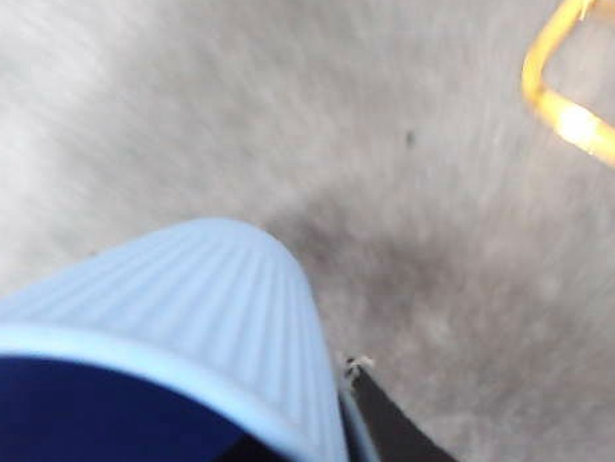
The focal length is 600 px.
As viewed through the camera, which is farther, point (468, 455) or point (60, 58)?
point (60, 58)

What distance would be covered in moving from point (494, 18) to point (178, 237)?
0.392 ft

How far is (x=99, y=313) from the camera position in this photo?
0.087 metres

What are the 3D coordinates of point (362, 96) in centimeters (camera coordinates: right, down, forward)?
(1.8, -4.4, 20.1)

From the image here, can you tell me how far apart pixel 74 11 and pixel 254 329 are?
0.635 feet

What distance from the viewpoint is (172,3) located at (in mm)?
231

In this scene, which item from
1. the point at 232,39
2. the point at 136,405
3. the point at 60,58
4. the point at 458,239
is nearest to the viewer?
the point at 136,405

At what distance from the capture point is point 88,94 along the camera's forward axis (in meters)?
0.237

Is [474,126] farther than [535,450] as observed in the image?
Yes

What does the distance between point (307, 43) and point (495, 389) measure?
0.129 meters

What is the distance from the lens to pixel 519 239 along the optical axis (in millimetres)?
177

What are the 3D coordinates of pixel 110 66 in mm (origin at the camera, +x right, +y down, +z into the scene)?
(-74, -62, 236)

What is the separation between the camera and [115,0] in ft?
0.788

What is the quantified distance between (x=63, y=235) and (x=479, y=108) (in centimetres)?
15.5

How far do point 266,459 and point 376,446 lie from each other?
0.017 meters

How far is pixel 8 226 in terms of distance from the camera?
238 mm

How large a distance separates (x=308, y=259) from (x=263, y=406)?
0.122 meters

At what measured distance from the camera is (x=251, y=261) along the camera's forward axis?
0.534 ft

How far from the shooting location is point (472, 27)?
0.193m

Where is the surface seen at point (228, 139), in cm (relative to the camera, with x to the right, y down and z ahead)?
(-2.7, -3.2, 21.4)

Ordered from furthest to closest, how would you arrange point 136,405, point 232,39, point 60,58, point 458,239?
point 60,58 → point 232,39 → point 458,239 → point 136,405

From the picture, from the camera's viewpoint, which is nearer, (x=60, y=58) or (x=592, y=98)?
(x=592, y=98)

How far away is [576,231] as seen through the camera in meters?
0.172
